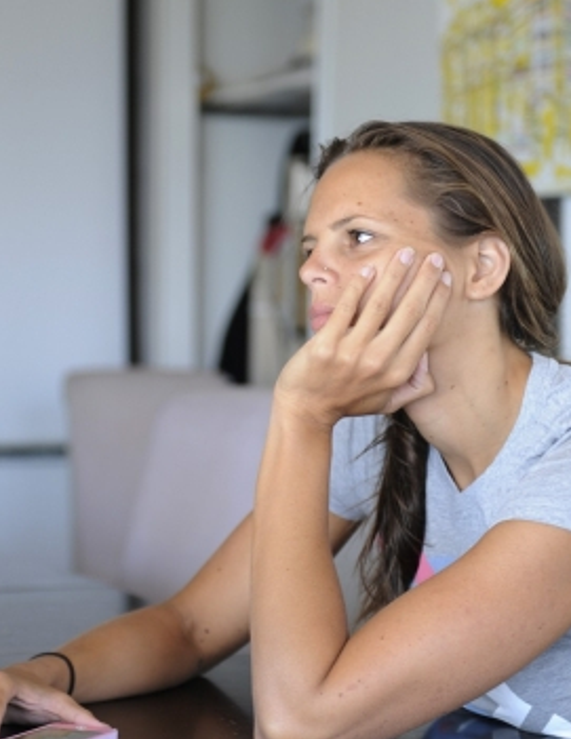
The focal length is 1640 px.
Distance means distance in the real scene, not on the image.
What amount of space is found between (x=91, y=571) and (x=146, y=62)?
5.63 ft

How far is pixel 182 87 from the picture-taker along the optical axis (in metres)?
4.71

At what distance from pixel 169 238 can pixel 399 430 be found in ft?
10.4

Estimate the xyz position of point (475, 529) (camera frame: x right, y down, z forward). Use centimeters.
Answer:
(18, 15, 155)

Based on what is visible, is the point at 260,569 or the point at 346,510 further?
the point at 346,510

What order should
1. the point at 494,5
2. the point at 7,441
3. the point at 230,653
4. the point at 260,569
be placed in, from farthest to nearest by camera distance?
1. the point at 7,441
2. the point at 494,5
3. the point at 230,653
4. the point at 260,569

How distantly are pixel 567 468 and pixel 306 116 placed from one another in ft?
12.2

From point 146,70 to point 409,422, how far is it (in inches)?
134

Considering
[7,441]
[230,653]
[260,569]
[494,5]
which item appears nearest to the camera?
[260,569]

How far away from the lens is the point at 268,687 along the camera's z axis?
1.29 meters

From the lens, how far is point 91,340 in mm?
4779

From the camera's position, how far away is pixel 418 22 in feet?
11.8

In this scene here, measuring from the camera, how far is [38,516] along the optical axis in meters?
4.79

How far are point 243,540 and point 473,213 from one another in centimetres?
43

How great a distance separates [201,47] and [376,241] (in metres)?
3.44

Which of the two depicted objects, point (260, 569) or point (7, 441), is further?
point (7, 441)

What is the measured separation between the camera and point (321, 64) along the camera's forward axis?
3881 mm

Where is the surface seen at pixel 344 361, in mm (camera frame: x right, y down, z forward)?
(50, -7, 1403)

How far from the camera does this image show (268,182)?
16.2 ft

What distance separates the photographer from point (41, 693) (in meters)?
1.41

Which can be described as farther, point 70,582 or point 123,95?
point 123,95

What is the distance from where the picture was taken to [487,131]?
3.13 meters

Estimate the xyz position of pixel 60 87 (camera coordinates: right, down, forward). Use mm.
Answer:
(-644, -807, 4679)
